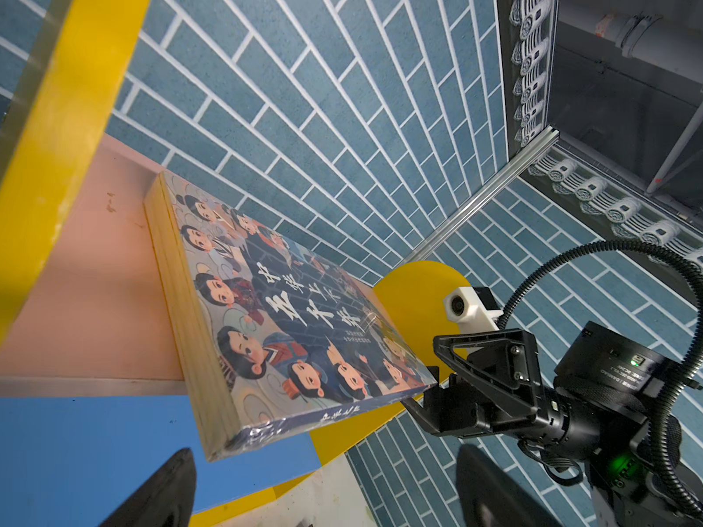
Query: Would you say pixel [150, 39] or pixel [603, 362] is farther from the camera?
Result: pixel [150, 39]
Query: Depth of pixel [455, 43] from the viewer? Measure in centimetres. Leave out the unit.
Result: 51.3
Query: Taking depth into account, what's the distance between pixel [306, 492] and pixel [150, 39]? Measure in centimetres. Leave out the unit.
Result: 78.4
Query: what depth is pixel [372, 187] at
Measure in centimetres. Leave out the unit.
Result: 64.4
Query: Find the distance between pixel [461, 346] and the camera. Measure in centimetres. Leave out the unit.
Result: 23.2
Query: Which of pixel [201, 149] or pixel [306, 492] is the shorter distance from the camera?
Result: pixel [201, 149]
